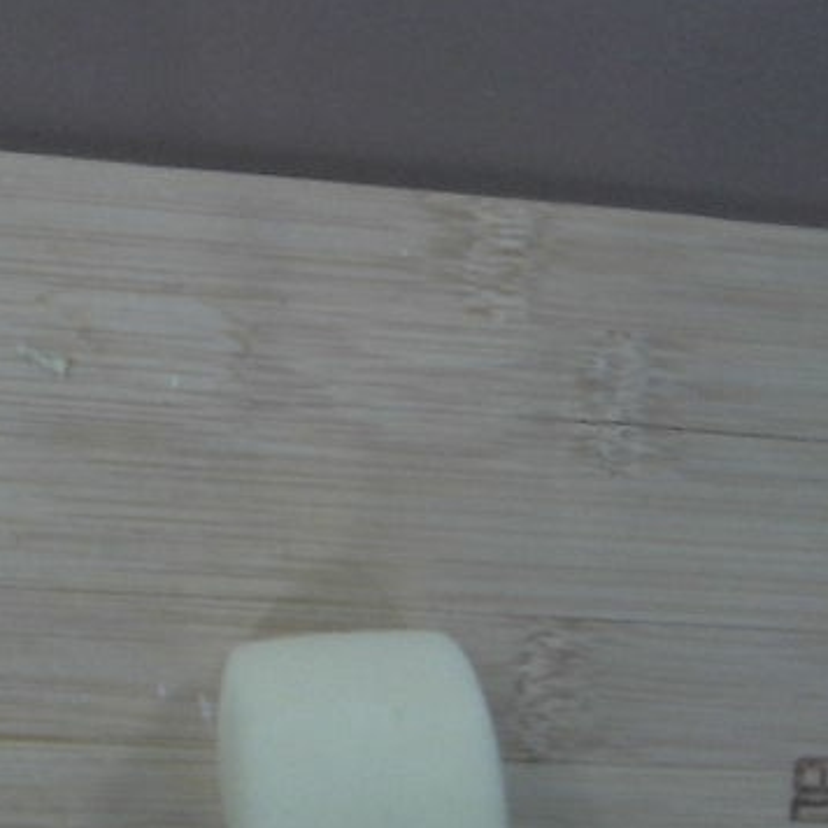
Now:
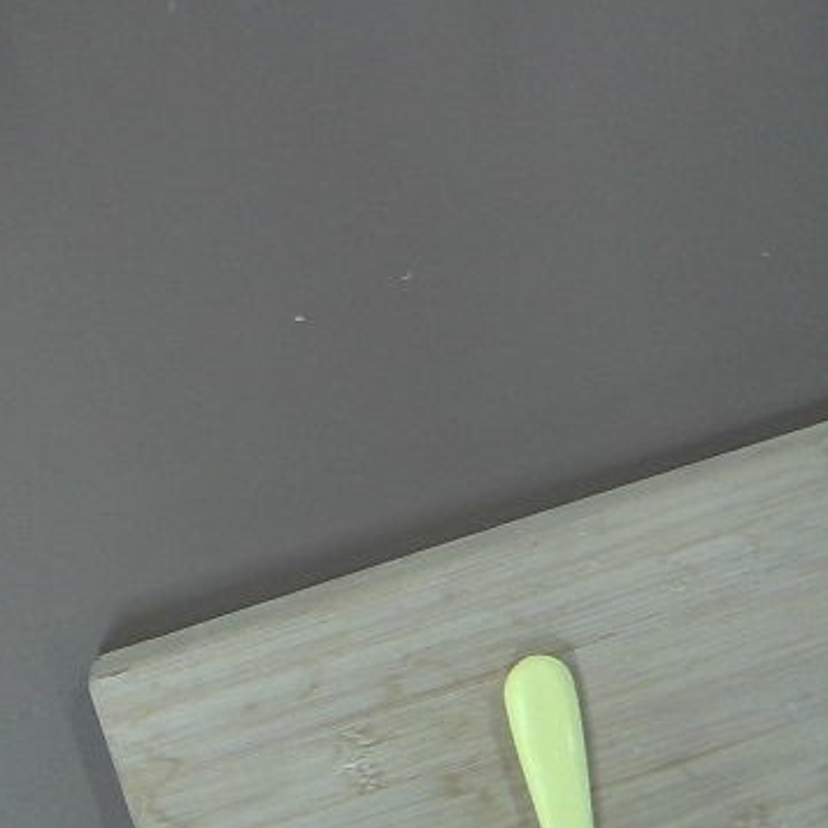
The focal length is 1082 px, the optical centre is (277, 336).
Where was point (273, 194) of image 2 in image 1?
out of view
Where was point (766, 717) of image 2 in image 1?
[142, 707]
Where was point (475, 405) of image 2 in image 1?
out of view
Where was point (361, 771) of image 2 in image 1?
out of view
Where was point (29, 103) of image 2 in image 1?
out of view
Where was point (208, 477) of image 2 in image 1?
out of view
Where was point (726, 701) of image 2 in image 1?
[72, 640]
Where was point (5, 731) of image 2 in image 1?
out of view
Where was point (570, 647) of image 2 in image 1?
out of view
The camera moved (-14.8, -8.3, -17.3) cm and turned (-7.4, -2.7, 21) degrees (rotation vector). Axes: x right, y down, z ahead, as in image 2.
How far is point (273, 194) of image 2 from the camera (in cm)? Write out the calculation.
Same point in image 1: out of view, so can't triangulate
Estimated depth ≈ 32.8 cm
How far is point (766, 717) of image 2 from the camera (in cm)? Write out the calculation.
Same point in image 1: (142, 707)
Lens distortion: small
Without the rotation = (142, 707) rotated by (7.4, 2.7, -21) degrees = (308, 572)
Parallax in x = 308 - 766 = -458 px
Pixels from centre = 308 - 277 = 31 px
Depth = (focal length * move right - pixels from centre * move ahead) / parallax = (1082 * (-14.8) - 31 * (-17.3)) / (-458) = (-16013.6 - (-536.3)) / (-458) = -15477.3 / (-458) = 33.8 cm
